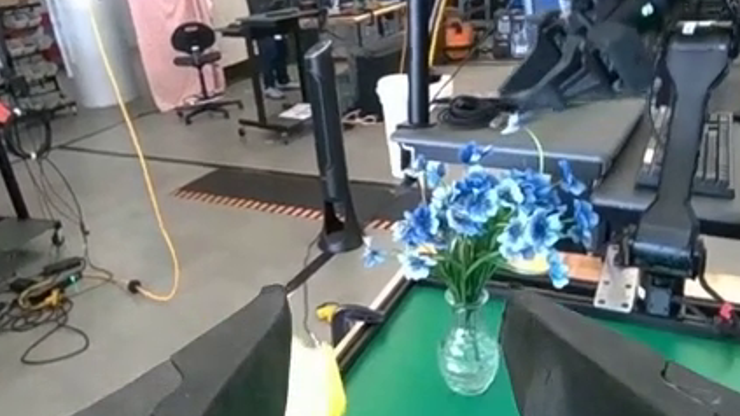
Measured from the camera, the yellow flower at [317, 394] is 30.7 cm away.
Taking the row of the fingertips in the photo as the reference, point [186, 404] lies below it.
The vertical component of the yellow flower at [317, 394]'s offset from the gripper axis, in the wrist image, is 14.1 cm down.
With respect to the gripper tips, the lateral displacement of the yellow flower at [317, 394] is 2.7 cm to the left.
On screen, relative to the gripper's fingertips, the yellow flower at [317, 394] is lower.
